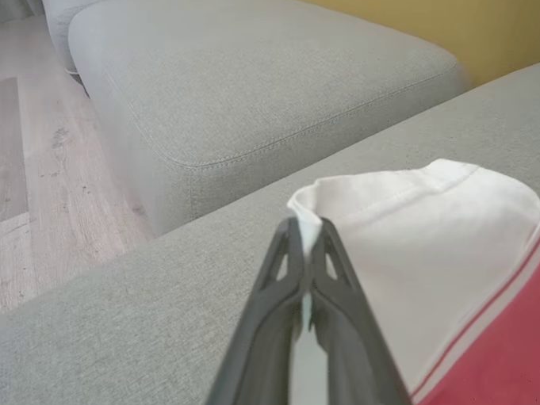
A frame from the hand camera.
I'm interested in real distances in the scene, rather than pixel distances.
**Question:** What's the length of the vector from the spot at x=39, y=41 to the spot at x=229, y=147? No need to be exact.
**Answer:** Roughly 237 cm in a straight line.

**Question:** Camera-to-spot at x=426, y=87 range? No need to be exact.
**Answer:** I'd say 60 cm.

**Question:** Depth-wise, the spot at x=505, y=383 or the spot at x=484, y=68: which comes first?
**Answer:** That would be the spot at x=505, y=383.

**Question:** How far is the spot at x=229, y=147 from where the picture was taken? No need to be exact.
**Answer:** It's about 50 cm away.

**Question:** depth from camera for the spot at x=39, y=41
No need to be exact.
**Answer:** Depth: 230 cm.

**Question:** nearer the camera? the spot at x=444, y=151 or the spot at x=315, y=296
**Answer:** It's the spot at x=315, y=296.

